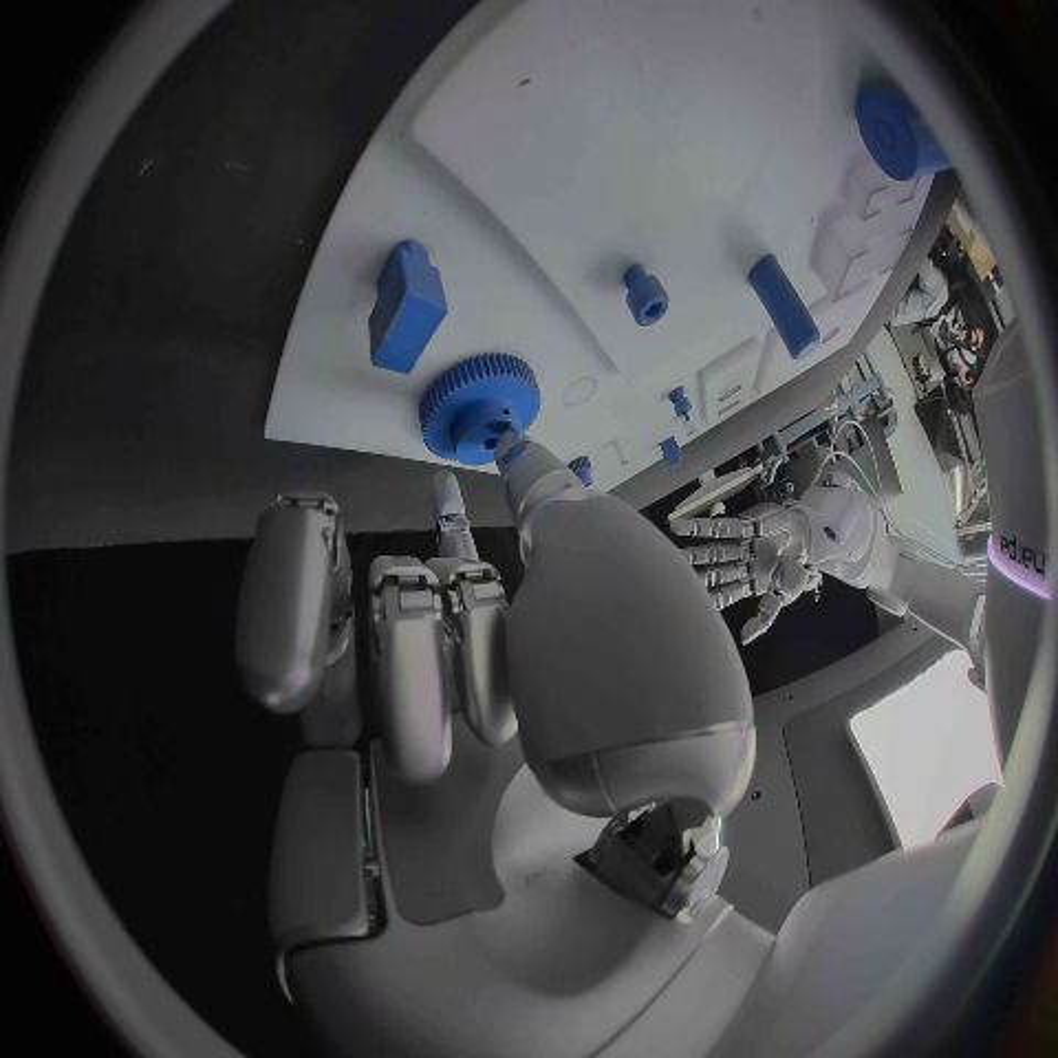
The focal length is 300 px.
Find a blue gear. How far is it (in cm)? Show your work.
Location: (479, 404)
Opposite edges: (429, 449), (527, 363)
Apparent size = √((527 − 429)² + (449 − 363)²) = 130 px
Actual size ≈ 5.7 cm
Distance = focal length × actual size / apparent size = 300 × 5.7 / 130 = 13.2 cm
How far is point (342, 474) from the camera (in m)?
0.157
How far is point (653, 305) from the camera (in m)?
0.085
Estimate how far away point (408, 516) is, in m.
0.243
